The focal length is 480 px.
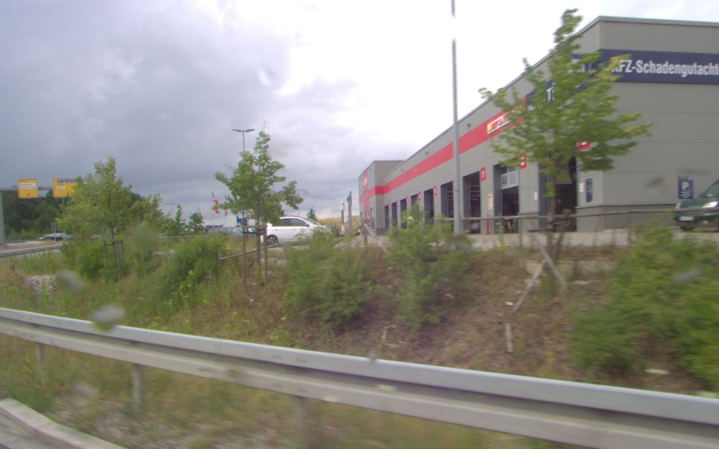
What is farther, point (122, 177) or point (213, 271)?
point (122, 177)

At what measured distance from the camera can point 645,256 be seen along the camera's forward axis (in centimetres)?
773

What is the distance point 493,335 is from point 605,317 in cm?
248

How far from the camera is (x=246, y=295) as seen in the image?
46.6 feet

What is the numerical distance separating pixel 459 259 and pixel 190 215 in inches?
2512

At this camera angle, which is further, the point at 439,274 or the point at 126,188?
the point at 126,188

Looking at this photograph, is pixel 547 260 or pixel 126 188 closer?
pixel 547 260

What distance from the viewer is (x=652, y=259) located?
809 cm

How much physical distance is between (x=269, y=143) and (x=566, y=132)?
8.99 metres

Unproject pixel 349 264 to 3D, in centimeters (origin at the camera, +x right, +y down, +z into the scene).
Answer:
(-25, 106, 1307)

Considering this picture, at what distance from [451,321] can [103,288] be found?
58.2 ft

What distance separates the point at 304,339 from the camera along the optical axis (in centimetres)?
1173

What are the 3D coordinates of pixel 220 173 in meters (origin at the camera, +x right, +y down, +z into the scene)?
(-3.93, -1.36, 14.13)

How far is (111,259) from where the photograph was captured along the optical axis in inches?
933

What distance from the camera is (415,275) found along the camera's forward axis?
10.4 meters

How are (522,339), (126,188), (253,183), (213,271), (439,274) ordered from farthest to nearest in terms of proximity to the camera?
(126,188) > (213,271) > (253,183) > (439,274) > (522,339)

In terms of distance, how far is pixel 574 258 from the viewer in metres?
9.99

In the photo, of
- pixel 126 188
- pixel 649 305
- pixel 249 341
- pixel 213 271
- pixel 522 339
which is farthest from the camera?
pixel 126 188

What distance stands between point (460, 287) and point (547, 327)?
2.14 metres

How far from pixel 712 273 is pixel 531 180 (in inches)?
574

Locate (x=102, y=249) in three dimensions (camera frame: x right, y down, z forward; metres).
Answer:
(-12.29, 1.19, 24.19)

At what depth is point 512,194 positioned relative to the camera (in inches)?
1046

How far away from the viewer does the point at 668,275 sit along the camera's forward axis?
7895mm
